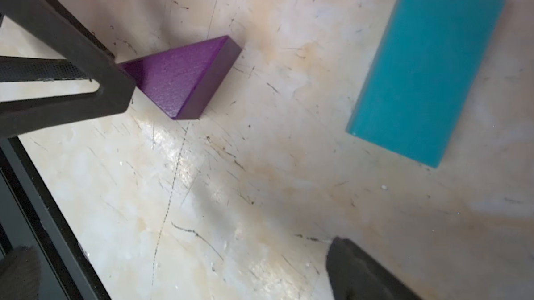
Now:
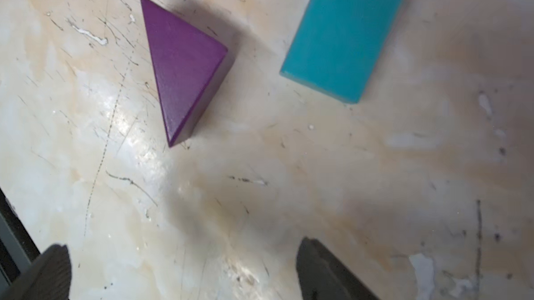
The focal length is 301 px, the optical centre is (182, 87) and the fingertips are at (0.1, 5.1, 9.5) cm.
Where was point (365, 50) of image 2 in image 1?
[441, 112]
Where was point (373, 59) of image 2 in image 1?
[452, 121]
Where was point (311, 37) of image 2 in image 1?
[379, 98]
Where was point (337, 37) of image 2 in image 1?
[409, 99]
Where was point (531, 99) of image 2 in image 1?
out of view
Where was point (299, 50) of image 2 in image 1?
[366, 110]
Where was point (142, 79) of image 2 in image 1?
[203, 133]
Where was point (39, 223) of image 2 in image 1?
[109, 269]
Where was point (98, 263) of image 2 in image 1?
out of view
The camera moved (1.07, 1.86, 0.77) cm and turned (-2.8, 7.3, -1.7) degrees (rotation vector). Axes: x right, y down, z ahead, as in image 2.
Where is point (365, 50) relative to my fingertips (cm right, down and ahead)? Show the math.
In image 1: (441, 112)
Lens distortion: small
With the camera's turn undone = (441, 112) rotated by (2.8, -7.3, 1.7) degrees = (379, 102)
Shift in y = 102 − 50 = 52 px
Pixels from centre = 102 − 87 = 15 px
Depth = (focal length × move down − pixels from centre × move ahead) ÷ shift = (301 × 1.86 − 15 × 0.77) ÷ 52 = (559.86 − 11.55) ÷ 52 = 548.31 ÷ 52 = 10.5 cm
Right of the camera = (x − centre x) × depth ÷ focal length = (365 − 182) × 10.5 ÷ 301 = 6.4 cm
Down from the camera = (y − centre y) × depth ÷ focal length = (50 − 87) × 10.5 ÷ 301 = -1.3 cm
Offset = (right, down, depth) − fingertips = (6.4, -1.3, 10.5) − (0.1, 5.1, 9.5) = (6.3, -6.4, 1.0) cm
Between the fingers? no
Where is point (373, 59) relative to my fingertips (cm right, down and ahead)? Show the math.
In image 1: (452, 121)
Lens distortion: small
With the camera's turn undone = (452, 121) rotated by (2.8, -7.3, 1.7) degrees = (388, 110)
Shift in y = 110 − 59 = 51 px
Pixels from centre = 110 − 87 = 23 px
Depth = (focal length × move down − pixels from centre × move ahead) ÷ shift = (301 × 1.86 − 23 × 0.77) ÷ 51 = (559.86 − 17.71) ÷ 51 = 542.15 ÷ 51 = 10.6 cm
Right of the camera = (x − centre x) × depth ÷ focal length = (373 − 182) × 10.6 ÷ 301 = 6.7 cm
Down from the camera = (y − centre y) × depth ÷ focal length = (59 − 87) × 10.6 ÷ 301 = -1.0 cm
Offset = (right, down, depth) − fingertips = (6.7, -1.0, 10.6) − (0.1, 5.1, 9.5) = (6.6, -6.1, 1.1) cm
Between the fingers? no
